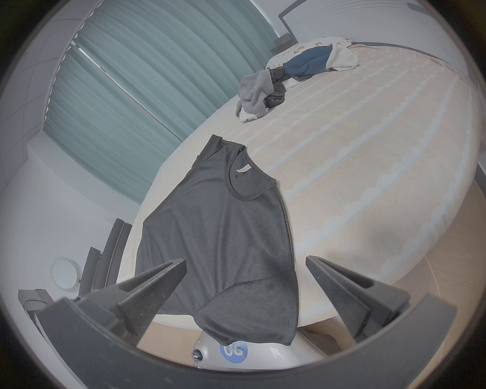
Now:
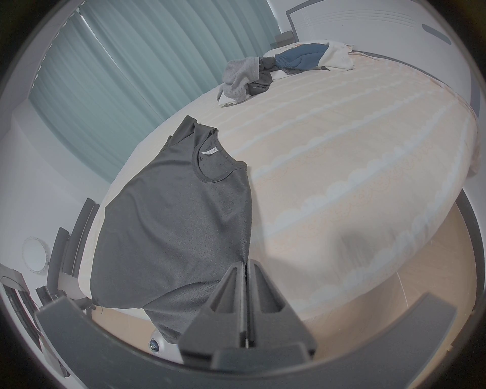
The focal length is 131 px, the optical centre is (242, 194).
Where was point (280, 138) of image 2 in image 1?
[311, 151]
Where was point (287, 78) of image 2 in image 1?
[299, 85]
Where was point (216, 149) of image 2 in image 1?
[249, 166]
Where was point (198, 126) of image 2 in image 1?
[226, 144]
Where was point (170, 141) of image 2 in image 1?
[198, 159]
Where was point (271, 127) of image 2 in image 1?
[300, 141]
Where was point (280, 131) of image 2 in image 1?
[309, 144]
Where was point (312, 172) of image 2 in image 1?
[346, 182]
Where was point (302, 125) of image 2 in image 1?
[328, 136]
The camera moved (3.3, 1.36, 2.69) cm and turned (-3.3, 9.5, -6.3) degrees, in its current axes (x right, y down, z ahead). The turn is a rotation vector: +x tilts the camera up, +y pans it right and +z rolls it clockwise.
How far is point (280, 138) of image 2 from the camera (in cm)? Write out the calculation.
In image 1: (311, 151)
Lens distortion: too large to triangulate
Depth ≈ 19.2 cm
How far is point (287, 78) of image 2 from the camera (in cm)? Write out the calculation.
In image 1: (299, 85)
Lens distortion: too large to triangulate
Depth ≈ 37.4 cm
